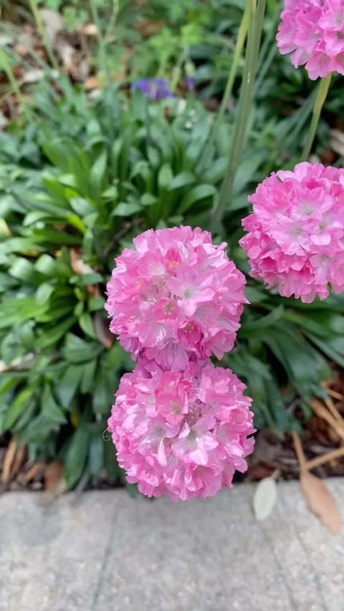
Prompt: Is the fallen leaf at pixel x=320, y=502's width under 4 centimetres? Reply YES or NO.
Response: YES

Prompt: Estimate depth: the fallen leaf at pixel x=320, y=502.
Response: That's 58.2 centimetres.

